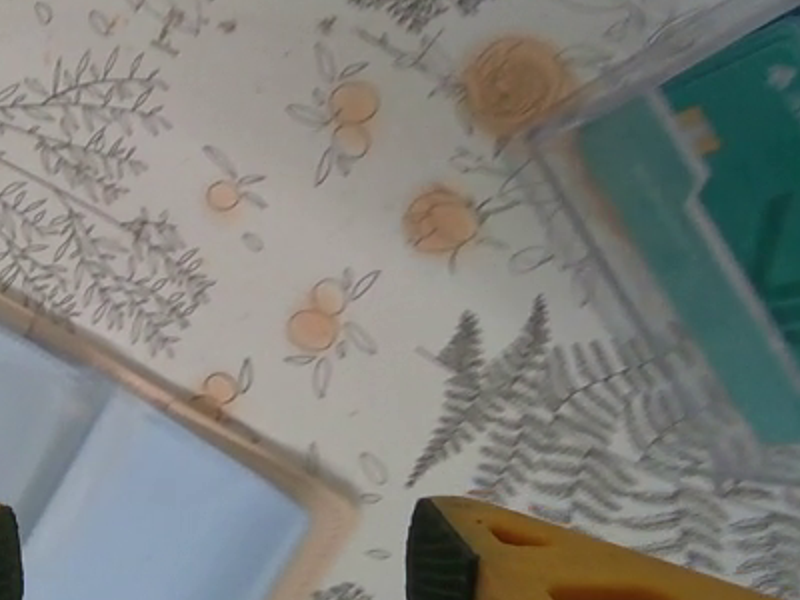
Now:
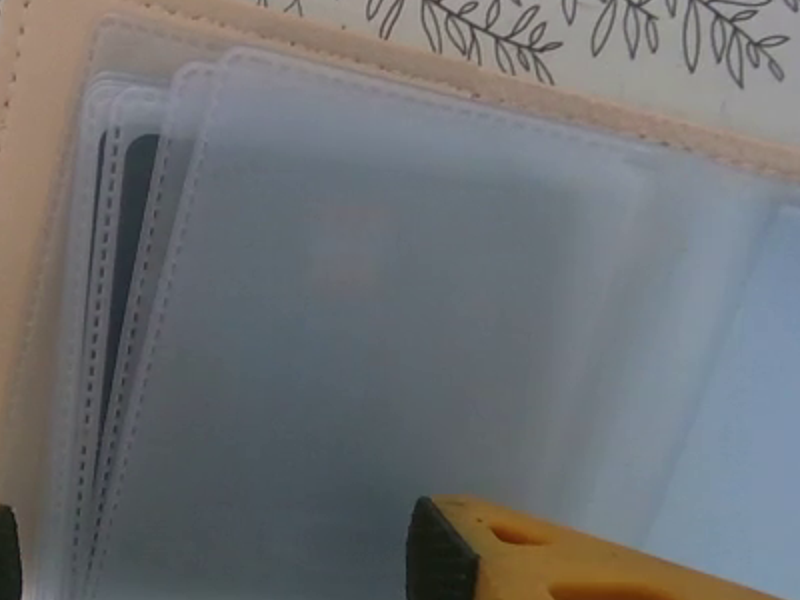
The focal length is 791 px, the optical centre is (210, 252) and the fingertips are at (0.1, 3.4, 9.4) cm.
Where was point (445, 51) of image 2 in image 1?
[27, 304]
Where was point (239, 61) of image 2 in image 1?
out of view
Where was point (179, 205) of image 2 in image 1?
out of view
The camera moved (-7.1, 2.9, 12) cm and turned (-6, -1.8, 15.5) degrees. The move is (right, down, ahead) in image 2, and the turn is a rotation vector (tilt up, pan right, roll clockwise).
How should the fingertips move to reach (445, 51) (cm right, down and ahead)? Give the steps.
Same point in image 1: (27, 304)
Lens distortion: small
Without the rotation = (27, 304) rotated by (6, 1.8, -15.5) degrees = (63, 265)
Parallax in x = 63 - 445 = -382 px
Pixels from centre = 63 - 210 = -147 px
Depth = (focal length · move right - pixels from centre · move ahead) / parallax = (791 · (-7.1) - (-147) · 12) / (-382) = (-5616.1 - (-1764)) / (-382) = -3852.1 / (-382) = 10.1 cm
Right of the camera = (x - centre x) · depth / focal length = (445 - 210) · 10.1 / 791 = 3.0 cm
Down from the camera = (y - centre y) · depth / focal length = (51 - 252) · 10.1 / 791 = -2.6 cm
Offset = (right, down, depth) - fingertips = (3.0, -2.6, 10.1) - (0.1, 3.4, 9.4) = (2.9, -6.0, 0.7) cm
Would closing now pinch that exact spot? no
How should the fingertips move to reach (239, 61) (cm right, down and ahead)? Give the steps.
Same point in image 1: out of view, so can't triangulate
Depth by eye ≈ 9.6 cm
Right of the camera = (x - centre x) · depth / focal length = (239 - 210) · 9.6 / 791 = 0.4 cm
Down from the camera = (y - centre y) · depth / focal length = (61 - 252) · 9.6 / 791 = -2.3 cm
Offset = (right, down, depth) - fingertips = (0.4, -2.3, 9.6) - (0.1, 3.4, 9.4) = (0.3, -5.7, 0.2) cm
Would closing now pinch that exact spot? no
